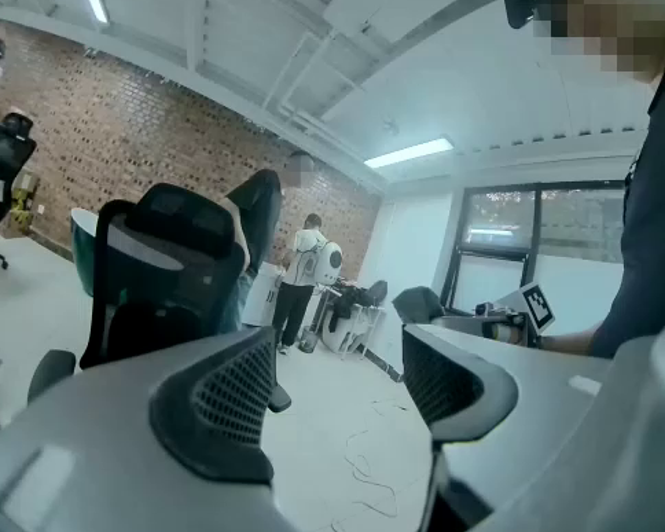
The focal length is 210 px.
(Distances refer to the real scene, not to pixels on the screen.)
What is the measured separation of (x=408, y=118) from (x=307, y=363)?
9.979ft

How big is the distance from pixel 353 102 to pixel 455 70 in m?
1.10

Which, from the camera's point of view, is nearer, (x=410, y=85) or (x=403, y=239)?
(x=410, y=85)

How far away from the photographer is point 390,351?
267.0 cm

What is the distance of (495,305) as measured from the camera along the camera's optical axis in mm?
252

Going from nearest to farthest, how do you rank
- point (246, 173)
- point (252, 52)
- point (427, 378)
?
point (427, 378) → point (252, 52) → point (246, 173)

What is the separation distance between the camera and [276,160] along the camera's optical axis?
2.54 m

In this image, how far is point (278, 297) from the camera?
2247 mm

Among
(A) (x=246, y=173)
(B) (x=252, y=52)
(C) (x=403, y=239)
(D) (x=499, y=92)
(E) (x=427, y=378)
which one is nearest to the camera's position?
(E) (x=427, y=378)

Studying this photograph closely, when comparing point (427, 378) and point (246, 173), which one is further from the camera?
point (246, 173)

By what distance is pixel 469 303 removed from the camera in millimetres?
2330

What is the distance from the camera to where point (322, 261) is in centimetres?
205.3

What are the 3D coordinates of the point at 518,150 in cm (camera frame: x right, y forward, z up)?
(220.6, 167.4, 127.6)

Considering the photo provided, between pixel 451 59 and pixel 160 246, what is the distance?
2.23m

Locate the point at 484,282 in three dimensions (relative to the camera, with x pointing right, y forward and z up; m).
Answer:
(1.849, 2.219, -0.259)

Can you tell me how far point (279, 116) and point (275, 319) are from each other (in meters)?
2.60

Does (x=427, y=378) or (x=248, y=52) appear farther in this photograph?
(x=248, y=52)

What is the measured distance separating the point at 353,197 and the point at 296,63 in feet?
7.00

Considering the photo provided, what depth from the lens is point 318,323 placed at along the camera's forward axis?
10.220ft

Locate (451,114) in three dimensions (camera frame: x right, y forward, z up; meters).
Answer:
(1.263, 1.633, 1.560)

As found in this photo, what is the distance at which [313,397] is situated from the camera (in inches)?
67.66

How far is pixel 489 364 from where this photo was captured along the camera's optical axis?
6.6 cm

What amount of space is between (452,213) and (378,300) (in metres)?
1.58
